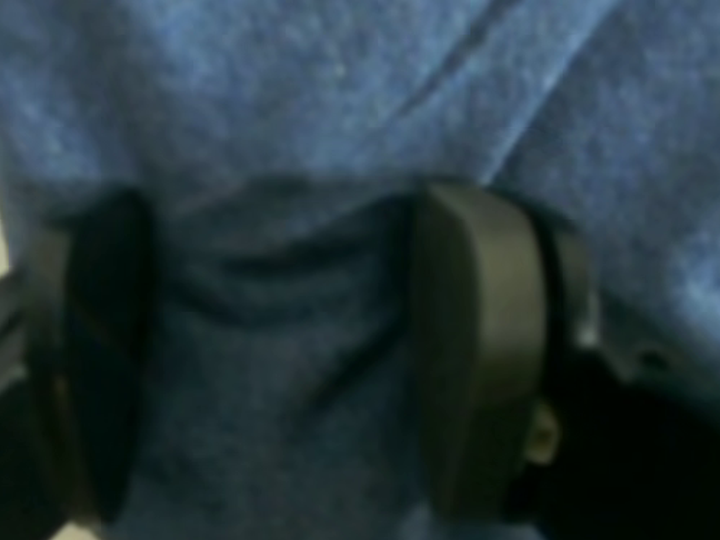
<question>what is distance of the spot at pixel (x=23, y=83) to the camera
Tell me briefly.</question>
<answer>9.8cm, roughly.</answer>
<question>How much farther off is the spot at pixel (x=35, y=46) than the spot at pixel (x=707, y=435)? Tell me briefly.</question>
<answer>Depth difference is 2.6cm.</answer>
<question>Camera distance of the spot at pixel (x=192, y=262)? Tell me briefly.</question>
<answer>10.5cm.</answer>
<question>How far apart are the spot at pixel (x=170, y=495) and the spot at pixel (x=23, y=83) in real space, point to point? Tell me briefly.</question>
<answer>Approximately 5.9cm.</answer>
